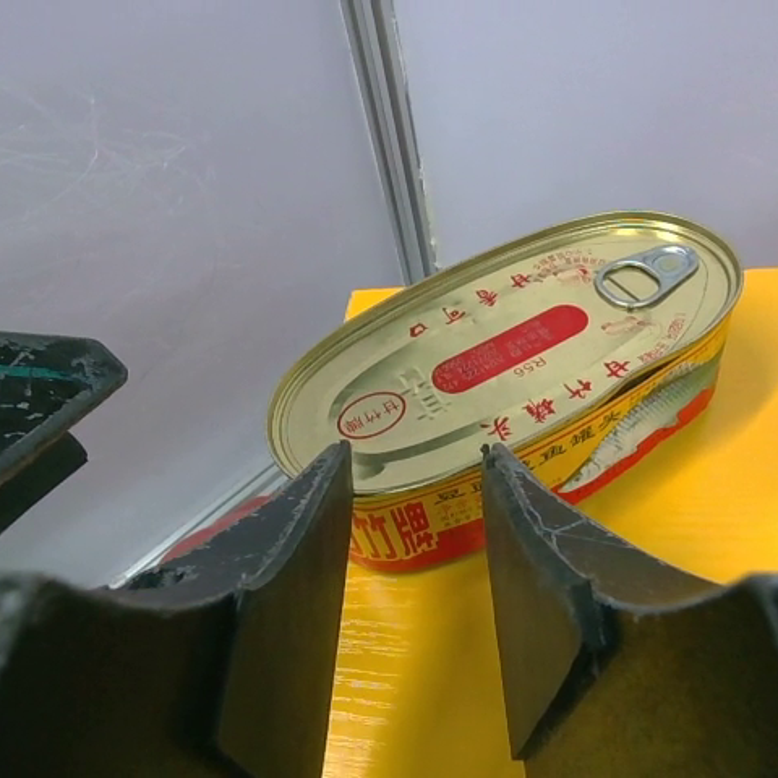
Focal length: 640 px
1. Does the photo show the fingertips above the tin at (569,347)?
No.
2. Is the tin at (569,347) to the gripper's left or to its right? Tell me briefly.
Right, judging by the image.
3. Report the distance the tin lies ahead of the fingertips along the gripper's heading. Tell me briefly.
1.6 in from the fingertips.
